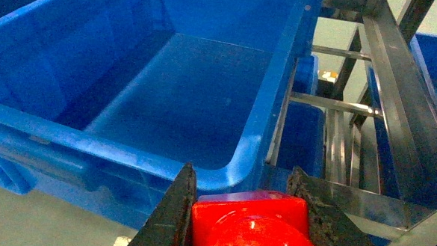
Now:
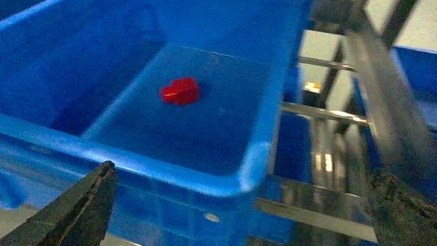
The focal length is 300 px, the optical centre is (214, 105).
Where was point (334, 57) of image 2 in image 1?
[350, 46]
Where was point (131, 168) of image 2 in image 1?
[122, 160]
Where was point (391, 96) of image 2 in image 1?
[405, 88]
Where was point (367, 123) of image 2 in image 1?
[380, 114]
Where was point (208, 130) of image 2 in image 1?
[213, 121]
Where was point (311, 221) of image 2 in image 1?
hidden
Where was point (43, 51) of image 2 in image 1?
[51, 43]
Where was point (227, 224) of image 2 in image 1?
hidden
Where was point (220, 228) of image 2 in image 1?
hidden
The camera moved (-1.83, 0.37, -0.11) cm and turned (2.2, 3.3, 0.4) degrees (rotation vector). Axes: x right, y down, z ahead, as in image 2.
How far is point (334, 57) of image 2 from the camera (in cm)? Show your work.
Match in image 1: (350, 46)
Lens distortion: small
With the camera's turn undone = (350, 46) rotated by (-2.2, -3.3, -0.4) degrees = (328, 58)
Shift in x = 328 − 334 = -6 px, too small to triangulate
Estimated depth ≈ 102.5 cm
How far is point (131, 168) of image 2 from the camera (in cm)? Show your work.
Match in image 1: (122, 160)
Lens distortion: small
With the camera's turn undone = (122, 160) rotated by (-2.2, -3.3, -0.4) degrees = (102, 174)
Shift in x = 102 − 131 = -29 px
Pixels from centre = 102 − 214 = -112 px
Depth = (focal length × move right − pixels from centre × move ahead) ÷ shift = (300 × (-1.83) − (-112) × (-0.11)) ÷ (-29) = (-549 − 12.32) ÷ (-29) = -561.32 ÷ (-29) = 19.4 cm
